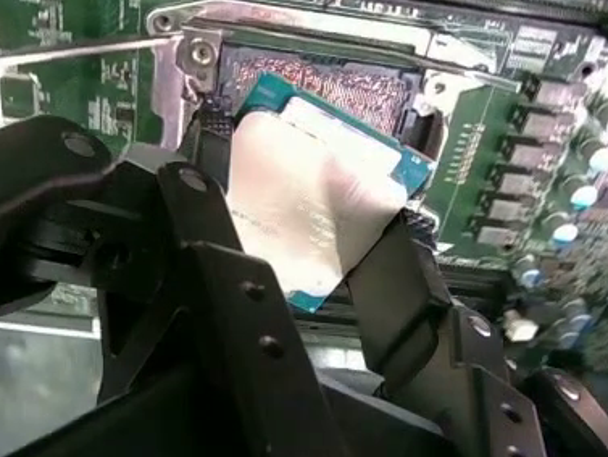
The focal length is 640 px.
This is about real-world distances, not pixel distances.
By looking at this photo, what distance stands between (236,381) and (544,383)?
0.068 meters

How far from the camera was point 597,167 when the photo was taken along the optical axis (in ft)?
0.677

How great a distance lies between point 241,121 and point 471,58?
0.286 ft

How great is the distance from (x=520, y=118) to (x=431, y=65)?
1.32 inches

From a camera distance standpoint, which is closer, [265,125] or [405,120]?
[265,125]

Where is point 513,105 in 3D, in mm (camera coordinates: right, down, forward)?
(64, -38, 202)

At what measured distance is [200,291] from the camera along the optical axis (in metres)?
0.083

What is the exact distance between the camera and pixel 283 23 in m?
0.182

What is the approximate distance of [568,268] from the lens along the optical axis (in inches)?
9.44

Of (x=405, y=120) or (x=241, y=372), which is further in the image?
(x=405, y=120)

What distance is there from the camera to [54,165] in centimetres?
9.3

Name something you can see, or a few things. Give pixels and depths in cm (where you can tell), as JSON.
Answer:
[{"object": "dark square socket", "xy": [329, 92]}, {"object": "cpu", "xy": [310, 197], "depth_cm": 14.8}]

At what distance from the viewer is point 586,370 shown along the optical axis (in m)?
0.271

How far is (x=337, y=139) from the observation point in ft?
0.463

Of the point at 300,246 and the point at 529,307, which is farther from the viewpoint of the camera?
the point at 529,307

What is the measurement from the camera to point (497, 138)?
20.8 centimetres

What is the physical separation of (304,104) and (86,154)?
2.08 inches

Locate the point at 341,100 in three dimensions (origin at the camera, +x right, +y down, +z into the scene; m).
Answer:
(0.011, -0.038, 0.195)
